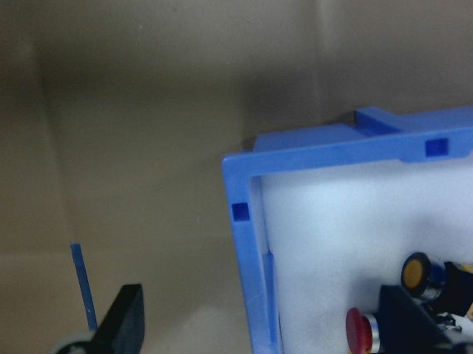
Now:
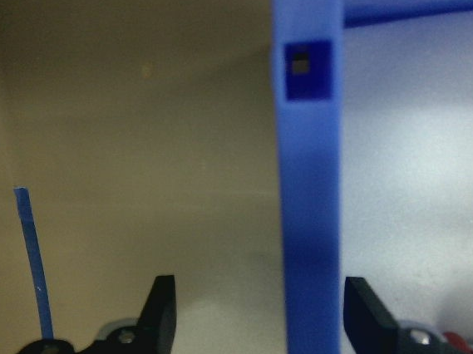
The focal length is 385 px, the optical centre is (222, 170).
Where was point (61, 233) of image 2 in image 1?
[104, 271]
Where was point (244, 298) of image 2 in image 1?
[231, 302]
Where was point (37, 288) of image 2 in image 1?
[88, 311]
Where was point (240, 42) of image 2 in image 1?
[215, 144]
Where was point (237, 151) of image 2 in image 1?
[218, 209]
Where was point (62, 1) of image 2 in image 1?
[100, 124]
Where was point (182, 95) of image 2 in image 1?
[181, 177]
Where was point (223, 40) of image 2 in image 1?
[204, 143]
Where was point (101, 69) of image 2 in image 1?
[128, 164]
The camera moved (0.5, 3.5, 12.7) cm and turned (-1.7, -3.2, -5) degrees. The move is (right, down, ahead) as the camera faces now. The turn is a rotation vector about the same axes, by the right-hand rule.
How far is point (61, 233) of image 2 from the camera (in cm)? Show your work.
Same point in image 1: (104, 271)
Lens distortion: small
With the camera's turn undone = (104, 271) rotated by (1.7, 3.2, 5) degrees = (120, 248)
Shift in x = 120 - 61 = 59 px
Pixels from centre = 120 - 222 = -102 px
Depth = (focal length * move right - pixels from centre * move ahead) / shift = (385 * 0.5 - (-102) * 12.7) / 59 = (192.5 - (-1295.4)) / 59 = 1487.9 / 59 = 25.2 cm
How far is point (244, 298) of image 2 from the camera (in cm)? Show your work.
Same point in image 1: (231, 302)
Lens distortion: small
With the camera's turn undone = (231, 302) rotated by (1.7, 3.2, 5) degrees = (241, 291)
Shift in y = 291 - 298 = -7 px, too small to triangulate
Depth ≈ 23.7 cm
